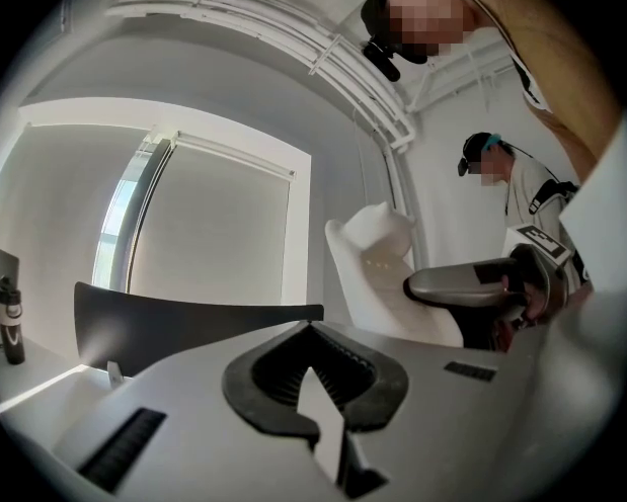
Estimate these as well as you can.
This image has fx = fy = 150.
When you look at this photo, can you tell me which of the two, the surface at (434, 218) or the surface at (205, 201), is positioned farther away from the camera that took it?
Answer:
The surface at (434, 218).
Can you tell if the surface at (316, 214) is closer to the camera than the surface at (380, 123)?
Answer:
Yes.
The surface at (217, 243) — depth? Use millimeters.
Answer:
Around 615mm.
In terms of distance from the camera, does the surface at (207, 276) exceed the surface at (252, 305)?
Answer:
No.
